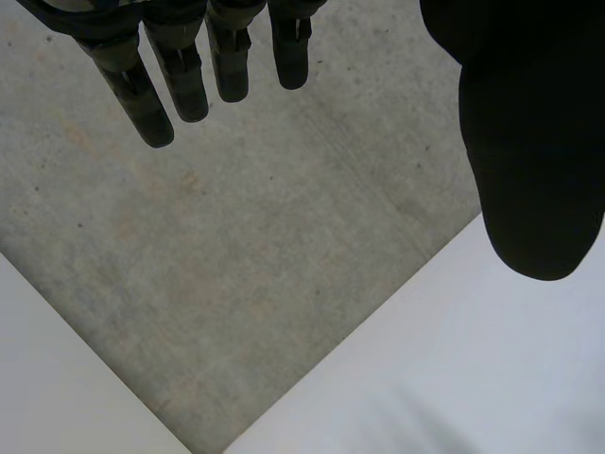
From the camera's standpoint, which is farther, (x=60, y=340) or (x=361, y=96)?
(x=361, y=96)

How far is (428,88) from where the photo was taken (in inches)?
28.43

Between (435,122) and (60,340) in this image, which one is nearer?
(60,340)

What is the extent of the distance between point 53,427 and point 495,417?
0.511 meters

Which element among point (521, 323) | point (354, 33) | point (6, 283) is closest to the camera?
point (521, 323)

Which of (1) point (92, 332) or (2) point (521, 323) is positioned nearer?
(2) point (521, 323)

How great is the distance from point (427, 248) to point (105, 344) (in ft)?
2.024

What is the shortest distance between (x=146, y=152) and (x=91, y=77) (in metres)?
0.160

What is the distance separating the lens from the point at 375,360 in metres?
0.547

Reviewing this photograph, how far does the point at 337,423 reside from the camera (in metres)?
0.485

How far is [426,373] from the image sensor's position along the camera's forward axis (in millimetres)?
438

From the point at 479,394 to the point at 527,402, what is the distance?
49 mm

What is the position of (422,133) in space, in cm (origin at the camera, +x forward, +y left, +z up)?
(72.0, -23.1, 18.8)

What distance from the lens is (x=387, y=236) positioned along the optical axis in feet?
2.336

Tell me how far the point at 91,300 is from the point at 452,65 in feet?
2.642

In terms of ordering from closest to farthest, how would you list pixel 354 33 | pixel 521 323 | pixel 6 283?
1. pixel 521 323
2. pixel 6 283
3. pixel 354 33

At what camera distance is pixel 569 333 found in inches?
13.35

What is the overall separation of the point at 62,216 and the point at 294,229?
402mm

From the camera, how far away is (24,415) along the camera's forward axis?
443 millimetres

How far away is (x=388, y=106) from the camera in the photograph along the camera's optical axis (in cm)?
71.1

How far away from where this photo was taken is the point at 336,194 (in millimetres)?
698

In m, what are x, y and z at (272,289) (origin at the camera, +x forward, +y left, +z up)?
(0.683, 0.056, -0.110)

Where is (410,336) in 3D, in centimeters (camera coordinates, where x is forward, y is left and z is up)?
(53.3, -15.4, -15.3)
